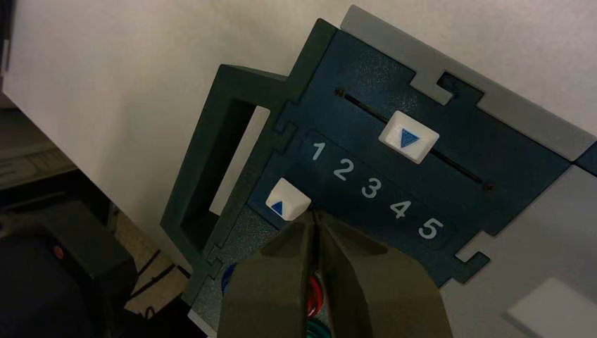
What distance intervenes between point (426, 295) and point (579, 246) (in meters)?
0.08

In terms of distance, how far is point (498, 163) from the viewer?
0.11 m

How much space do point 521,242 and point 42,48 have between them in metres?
0.47

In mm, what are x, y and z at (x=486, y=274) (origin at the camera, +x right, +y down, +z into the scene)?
(79, 44, 124)

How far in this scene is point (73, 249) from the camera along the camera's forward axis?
21.1 cm

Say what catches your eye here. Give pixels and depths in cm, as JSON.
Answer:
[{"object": "top slider", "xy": [408, 137], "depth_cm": 10.8}, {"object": "bottom slider", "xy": [288, 199], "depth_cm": 14.9}]

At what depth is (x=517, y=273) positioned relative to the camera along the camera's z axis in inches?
4.68

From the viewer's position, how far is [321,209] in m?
0.15

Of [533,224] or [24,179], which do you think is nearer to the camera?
[533,224]

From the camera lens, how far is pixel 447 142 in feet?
0.39

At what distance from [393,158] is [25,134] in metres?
1.64

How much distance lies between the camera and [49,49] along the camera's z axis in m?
0.34

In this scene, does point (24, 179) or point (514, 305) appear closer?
point (514, 305)

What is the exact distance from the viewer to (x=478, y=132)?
113 millimetres

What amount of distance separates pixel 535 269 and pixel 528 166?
0.137ft

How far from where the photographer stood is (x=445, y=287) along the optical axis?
132mm

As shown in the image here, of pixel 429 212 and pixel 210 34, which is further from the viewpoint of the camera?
pixel 210 34

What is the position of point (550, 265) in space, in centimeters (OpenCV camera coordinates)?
(9.7, 3.7, 11.4)
